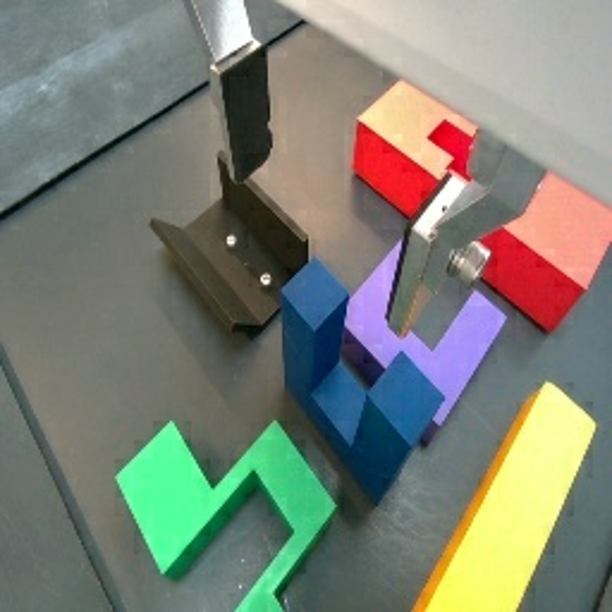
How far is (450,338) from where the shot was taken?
0.965 ft

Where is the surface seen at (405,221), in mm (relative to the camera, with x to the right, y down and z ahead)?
(110, -66, 388)

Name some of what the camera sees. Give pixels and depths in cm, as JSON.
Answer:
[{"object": "dark fixture", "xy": [235, 259], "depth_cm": 35.7}, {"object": "upright blue U-block", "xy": [333, 359], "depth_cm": 26.7}]

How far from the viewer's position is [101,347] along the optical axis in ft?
1.059

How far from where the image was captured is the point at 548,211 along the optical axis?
0.320 m

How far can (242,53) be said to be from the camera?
147 millimetres

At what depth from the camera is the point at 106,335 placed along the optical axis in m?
0.328

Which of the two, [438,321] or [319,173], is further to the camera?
[319,173]

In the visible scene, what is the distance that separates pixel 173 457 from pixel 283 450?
7.5 cm

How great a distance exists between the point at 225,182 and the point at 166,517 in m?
0.235

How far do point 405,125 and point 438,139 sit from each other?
0.052m

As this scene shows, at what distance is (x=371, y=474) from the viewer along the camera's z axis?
0.246m

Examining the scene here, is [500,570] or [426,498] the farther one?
[426,498]

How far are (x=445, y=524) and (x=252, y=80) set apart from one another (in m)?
0.249

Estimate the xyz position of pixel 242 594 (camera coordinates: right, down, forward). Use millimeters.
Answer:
(-37, 143, 244)

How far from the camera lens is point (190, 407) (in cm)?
30.0

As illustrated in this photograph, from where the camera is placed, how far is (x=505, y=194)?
9.1cm
